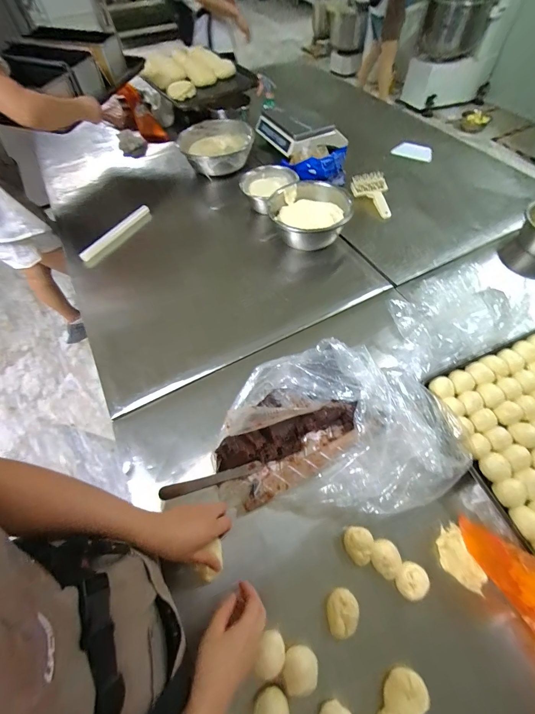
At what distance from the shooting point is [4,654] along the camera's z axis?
19.0 cm

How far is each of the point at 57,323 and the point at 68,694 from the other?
6.877 ft

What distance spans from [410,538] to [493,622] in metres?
0.16

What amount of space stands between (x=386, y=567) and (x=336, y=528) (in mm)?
103

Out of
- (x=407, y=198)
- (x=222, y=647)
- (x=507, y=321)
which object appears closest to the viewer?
(x=222, y=647)

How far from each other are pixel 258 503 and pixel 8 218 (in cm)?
124.9

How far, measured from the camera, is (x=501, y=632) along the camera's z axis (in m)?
0.50

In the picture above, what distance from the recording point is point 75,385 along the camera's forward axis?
1664mm

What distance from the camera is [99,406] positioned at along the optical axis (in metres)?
1.60

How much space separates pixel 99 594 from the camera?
32.5 cm

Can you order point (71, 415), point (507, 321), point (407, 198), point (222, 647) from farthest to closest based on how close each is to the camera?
point (71, 415) > point (407, 198) > point (507, 321) > point (222, 647)

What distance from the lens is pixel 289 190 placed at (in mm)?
990

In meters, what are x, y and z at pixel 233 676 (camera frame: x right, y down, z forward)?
(-0.041, 0.384, 0.366)

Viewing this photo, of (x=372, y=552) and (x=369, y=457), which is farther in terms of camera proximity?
(x=369, y=457)

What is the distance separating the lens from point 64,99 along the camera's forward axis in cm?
93.3

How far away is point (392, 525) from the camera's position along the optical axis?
582 mm

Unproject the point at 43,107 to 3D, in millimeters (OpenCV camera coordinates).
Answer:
(-636, -706, 862)

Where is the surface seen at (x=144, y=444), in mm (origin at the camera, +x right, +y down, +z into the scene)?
(-256, 181, 634)

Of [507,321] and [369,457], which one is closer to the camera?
[369,457]

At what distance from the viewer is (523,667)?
473 millimetres

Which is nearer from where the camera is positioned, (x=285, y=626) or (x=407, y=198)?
(x=285, y=626)

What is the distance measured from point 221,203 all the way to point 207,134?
28.7cm

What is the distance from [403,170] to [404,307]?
0.86m
